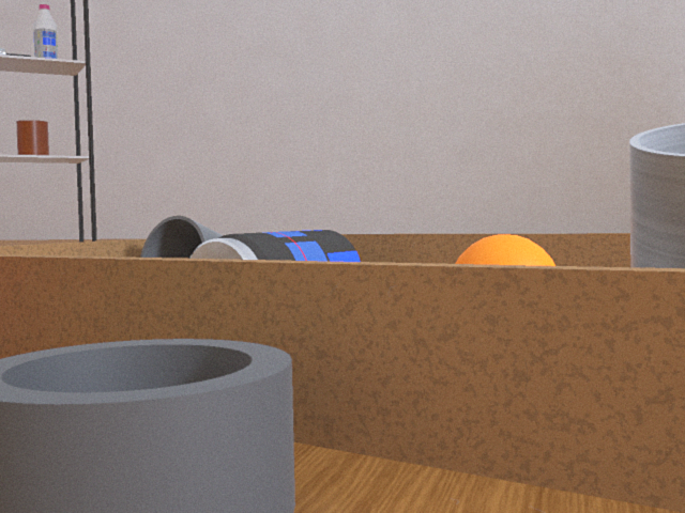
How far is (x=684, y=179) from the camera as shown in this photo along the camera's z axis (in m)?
0.27

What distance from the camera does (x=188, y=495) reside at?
202mm

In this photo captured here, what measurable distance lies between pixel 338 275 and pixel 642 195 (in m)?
0.12

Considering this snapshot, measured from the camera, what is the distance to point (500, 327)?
0.27 meters

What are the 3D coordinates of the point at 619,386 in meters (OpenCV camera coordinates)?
(0.089, 0.042, 0.246)

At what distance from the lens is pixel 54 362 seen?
0.26 metres

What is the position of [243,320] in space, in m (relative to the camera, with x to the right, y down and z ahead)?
(-0.043, 0.027, 0.331)

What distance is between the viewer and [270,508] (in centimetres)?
22.3

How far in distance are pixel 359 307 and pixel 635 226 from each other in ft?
0.38

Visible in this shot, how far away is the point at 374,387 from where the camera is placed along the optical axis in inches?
11.67

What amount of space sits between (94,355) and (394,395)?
0.11 m

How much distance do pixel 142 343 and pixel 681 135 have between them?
237 mm

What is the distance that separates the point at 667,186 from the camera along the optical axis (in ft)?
0.91

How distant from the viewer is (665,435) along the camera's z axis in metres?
0.24

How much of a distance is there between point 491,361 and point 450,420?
28mm

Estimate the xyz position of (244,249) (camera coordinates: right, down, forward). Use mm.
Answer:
(-74, -5, 577)

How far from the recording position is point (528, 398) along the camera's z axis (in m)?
0.26

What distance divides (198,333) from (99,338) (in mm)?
68
